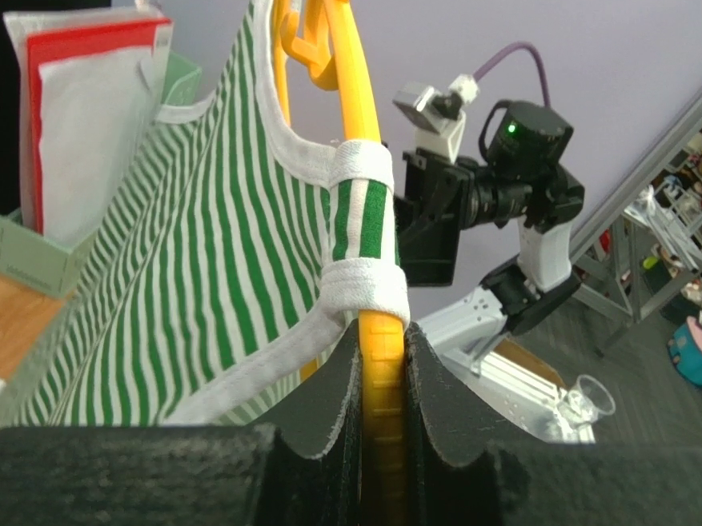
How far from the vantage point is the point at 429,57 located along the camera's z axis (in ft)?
2.50

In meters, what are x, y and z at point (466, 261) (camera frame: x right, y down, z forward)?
(0.210, -0.002, 0.930)

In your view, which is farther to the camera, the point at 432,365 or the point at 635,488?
the point at 432,365

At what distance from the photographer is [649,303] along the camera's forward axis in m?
2.91

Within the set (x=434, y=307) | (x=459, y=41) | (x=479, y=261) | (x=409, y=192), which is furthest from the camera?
(x=434, y=307)

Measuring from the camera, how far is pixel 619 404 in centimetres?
268.1

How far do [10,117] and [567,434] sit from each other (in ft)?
3.35

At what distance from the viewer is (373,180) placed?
135mm

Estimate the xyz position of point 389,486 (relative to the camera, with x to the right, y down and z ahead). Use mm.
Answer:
(8, 45, 103)

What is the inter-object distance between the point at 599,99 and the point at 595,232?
0.22 meters

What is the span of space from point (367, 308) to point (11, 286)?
0.72m

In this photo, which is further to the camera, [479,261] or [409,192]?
[479,261]

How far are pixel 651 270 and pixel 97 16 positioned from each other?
4.21m

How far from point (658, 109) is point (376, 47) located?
1.402ft

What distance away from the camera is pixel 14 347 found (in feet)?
2.09

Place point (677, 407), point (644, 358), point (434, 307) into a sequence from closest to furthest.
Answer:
point (434, 307) < point (677, 407) < point (644, 358)

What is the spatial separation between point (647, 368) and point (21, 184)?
346.8 cm

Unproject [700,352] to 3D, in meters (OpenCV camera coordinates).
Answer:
(2.294, 0.587, 3.222)

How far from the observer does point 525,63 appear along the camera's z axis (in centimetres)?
74.2

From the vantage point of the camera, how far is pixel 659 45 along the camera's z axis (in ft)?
2.27

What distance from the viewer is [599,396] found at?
969mm

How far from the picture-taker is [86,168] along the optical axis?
687 millimetres

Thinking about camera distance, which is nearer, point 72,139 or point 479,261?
point 72,139
